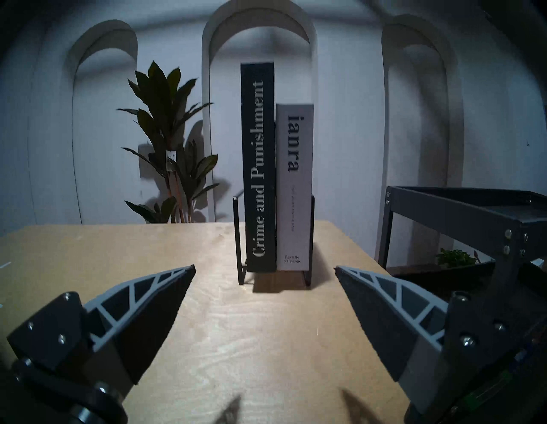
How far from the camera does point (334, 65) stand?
52.04 inches

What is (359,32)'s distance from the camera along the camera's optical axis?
1.27m

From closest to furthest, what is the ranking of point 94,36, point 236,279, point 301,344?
point 301,344 → point 236,279 → point 94,36

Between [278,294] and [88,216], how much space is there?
2169 mm

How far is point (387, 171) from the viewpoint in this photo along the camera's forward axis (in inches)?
65.71

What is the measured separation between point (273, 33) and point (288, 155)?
174.7 cm

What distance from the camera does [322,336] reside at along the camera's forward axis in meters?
0.22

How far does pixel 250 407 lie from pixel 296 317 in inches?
4.76

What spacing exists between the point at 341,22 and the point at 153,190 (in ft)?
6.00

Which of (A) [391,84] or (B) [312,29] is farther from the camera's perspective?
(A) [391,84]

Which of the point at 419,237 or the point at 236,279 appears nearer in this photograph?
the point at 236,279

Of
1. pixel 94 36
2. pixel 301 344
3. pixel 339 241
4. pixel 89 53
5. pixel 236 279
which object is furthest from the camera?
pixel 89 53

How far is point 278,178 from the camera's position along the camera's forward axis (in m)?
0.27

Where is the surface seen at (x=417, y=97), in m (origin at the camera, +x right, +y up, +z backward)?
(1.265, 0.960, -1.548)

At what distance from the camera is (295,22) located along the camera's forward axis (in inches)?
55.49

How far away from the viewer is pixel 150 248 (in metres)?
0.46

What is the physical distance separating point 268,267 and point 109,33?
2.40 m

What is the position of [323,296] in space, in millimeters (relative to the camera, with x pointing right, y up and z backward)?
(79, -122, -288)

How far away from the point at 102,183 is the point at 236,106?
1320 mm

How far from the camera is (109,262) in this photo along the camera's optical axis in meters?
0.39

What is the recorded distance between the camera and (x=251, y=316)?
0.25 m

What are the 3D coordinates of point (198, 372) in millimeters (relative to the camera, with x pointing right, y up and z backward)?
(-66, -152, -174)

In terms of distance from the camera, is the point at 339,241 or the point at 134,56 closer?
the point at 339,241
